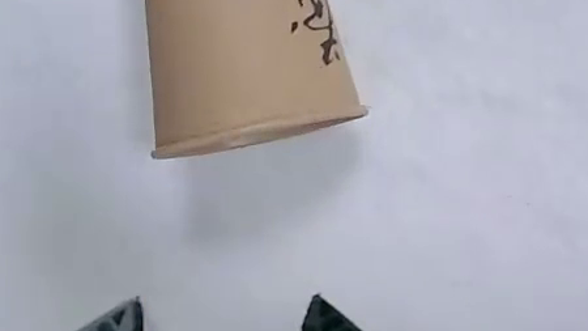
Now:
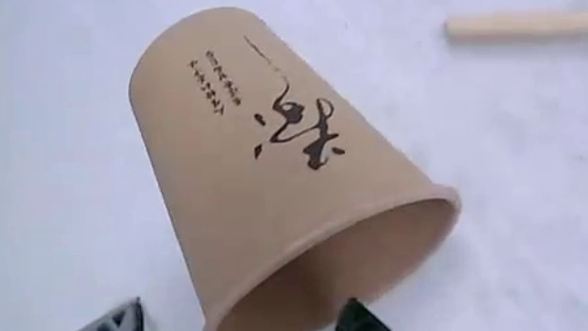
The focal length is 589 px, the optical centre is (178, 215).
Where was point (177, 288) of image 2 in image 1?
[141, 144]
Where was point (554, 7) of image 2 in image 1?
out of view
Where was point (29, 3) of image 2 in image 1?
out of view
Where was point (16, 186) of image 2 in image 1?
out of view
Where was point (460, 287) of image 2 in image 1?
[422, 106]
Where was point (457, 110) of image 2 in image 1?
out of view
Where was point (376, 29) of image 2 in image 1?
out of view
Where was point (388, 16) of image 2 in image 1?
out of view
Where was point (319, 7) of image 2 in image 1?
out of view
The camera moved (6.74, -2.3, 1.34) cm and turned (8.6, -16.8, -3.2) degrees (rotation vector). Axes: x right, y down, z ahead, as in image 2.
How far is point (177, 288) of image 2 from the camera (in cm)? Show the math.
Match in image 1: (141, 144)
Lens distortion: small
Corrected for the turn = (141, 144) rotated by (-8.6, 16.8, 3.2) degrees = (318, 236)
Parallax in x = 318 - 177 = 141 px
Pixels from centre = 318 - 178 = 140 px
Depth = (focal length * move right - pixels from centre * move ahead) / parallax = (589 * 6.74 - 140 * 1.34) / 141 = (3969.86 - 187.6) / 141 = 3782.26 / 141 = 26.8 cm
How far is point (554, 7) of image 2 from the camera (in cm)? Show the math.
Match in image 1: out of view, so can't triangulate
Estimated depth ≈ 14.8 cm
